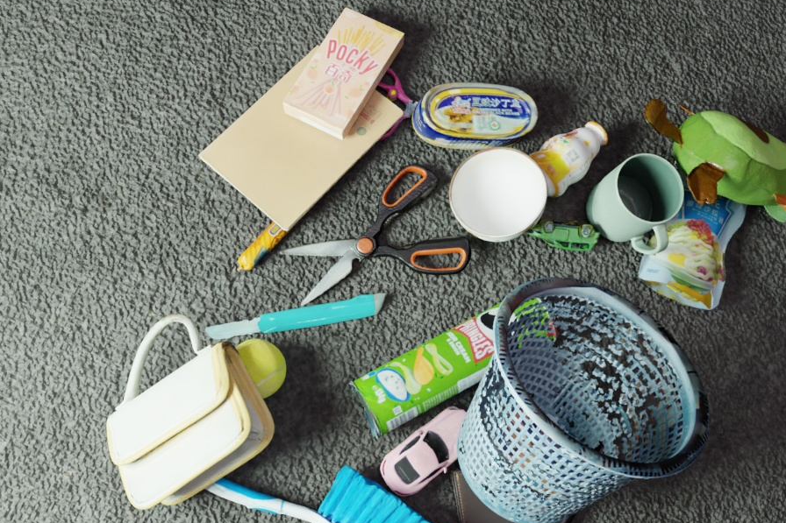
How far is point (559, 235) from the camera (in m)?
0.955
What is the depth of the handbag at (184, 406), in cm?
84.2
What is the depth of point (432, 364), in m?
0.873
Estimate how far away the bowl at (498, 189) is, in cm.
95.6
